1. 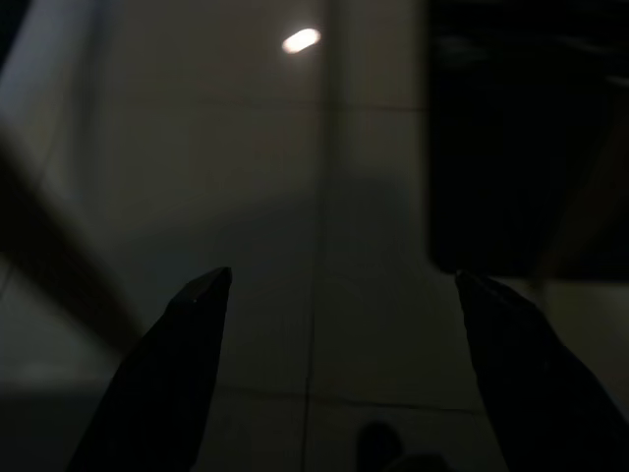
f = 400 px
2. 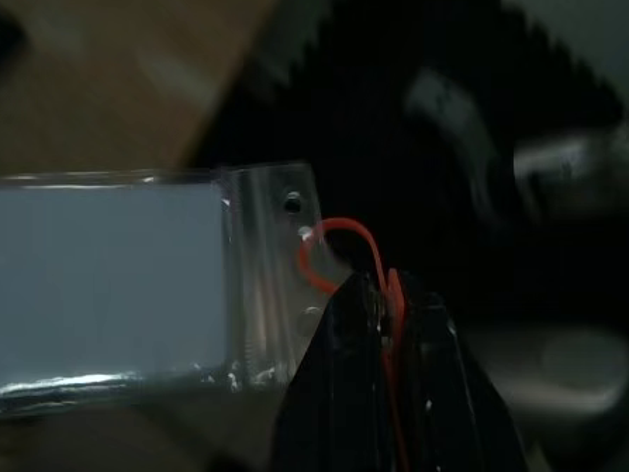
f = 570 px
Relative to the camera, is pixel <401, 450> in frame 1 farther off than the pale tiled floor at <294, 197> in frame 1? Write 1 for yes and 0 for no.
0
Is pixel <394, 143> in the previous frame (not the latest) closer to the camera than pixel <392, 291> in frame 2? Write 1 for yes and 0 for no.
0
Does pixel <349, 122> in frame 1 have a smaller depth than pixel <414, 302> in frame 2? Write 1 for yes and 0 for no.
0
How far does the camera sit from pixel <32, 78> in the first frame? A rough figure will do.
0.88 metres
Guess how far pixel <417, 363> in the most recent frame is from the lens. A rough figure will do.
0.08 metres
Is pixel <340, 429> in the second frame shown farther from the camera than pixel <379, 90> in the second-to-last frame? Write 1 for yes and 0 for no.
0
